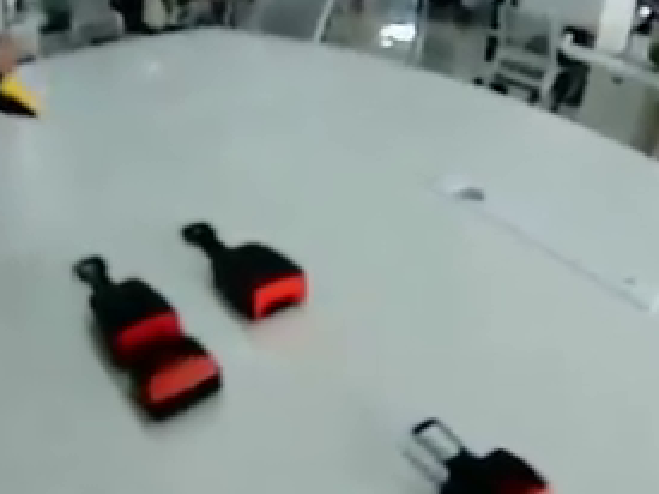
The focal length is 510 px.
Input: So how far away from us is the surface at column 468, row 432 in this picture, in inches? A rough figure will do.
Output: 12
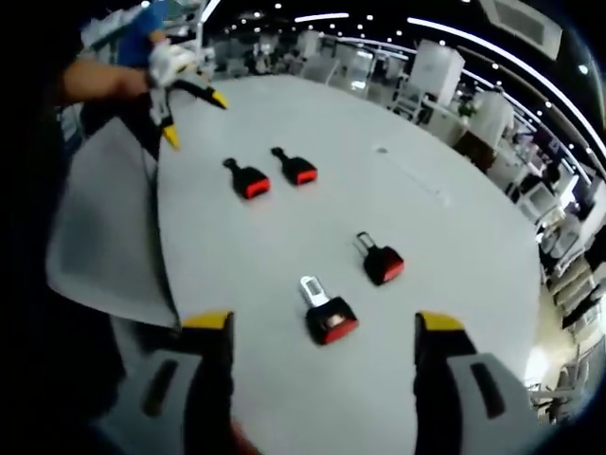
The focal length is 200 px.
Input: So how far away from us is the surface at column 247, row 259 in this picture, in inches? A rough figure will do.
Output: 11
